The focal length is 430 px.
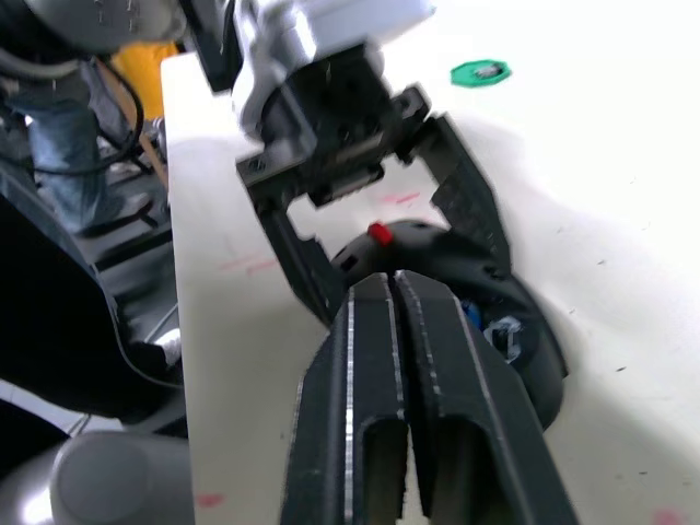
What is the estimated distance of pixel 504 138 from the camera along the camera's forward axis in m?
0.262

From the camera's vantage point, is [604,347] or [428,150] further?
[428,150]

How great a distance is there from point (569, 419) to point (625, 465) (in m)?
0.019

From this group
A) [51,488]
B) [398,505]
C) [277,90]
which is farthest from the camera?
[51,488]

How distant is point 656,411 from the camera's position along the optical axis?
0.130 m

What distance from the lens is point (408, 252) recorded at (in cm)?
16.5

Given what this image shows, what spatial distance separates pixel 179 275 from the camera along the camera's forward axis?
0.766 feet

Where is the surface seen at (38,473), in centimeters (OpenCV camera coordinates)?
(-20.3, 14.3, 27.8)

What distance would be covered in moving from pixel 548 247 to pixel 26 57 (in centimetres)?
28.4

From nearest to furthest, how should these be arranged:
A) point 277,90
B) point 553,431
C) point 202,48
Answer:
1. point 553,431
2. point 277,90
3. point 202,48

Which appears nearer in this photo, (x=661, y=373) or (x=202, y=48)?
(x=661, y=373)

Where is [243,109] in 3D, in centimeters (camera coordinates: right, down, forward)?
(-4.1, -5.8, 16.7)

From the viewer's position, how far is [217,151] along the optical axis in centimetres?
33.9

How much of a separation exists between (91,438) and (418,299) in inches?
12.68

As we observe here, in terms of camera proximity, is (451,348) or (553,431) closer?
(451,348)

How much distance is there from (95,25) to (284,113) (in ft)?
0.417

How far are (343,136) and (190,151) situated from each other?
0.238m

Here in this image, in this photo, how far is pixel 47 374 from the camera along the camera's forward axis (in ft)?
2.678

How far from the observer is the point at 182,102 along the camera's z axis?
452mm

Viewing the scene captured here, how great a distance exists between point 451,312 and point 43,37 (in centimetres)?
25.4

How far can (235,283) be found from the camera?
0.711 feet

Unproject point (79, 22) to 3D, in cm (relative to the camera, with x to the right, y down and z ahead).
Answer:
(-13.1, -11.4, 20.6)

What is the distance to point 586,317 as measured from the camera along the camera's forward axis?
0.526 ft
